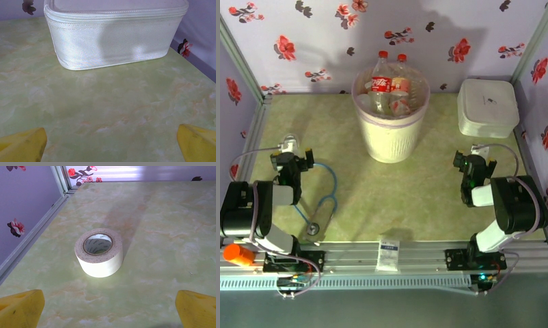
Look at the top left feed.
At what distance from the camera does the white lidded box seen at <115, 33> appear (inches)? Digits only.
7.4
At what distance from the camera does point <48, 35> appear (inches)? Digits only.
11.8
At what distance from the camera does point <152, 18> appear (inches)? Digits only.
7.4
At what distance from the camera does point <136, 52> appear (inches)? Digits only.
9.0
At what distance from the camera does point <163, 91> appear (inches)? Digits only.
8.0
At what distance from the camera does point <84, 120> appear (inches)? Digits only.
6.5
